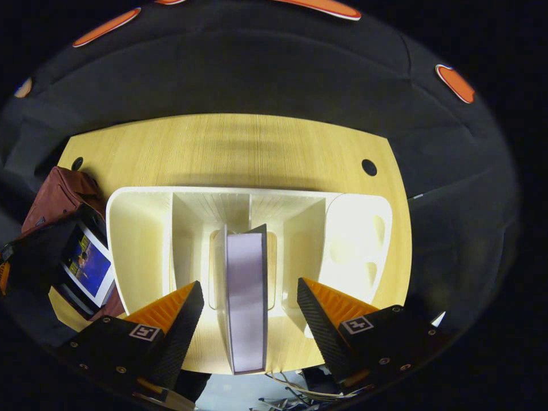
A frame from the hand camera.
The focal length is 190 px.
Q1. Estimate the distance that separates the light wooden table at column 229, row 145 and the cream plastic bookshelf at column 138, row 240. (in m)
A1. About 0.292 m

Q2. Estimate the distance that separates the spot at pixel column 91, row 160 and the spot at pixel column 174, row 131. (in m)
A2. About 0.291 m

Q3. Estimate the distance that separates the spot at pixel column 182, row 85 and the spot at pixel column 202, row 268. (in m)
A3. About 0.409 m

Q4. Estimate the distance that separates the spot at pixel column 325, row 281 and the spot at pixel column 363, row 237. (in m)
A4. About 0.071 m

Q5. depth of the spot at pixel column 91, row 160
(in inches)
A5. About 12.1 in

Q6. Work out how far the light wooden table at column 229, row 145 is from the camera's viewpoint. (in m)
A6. About 0.383 m

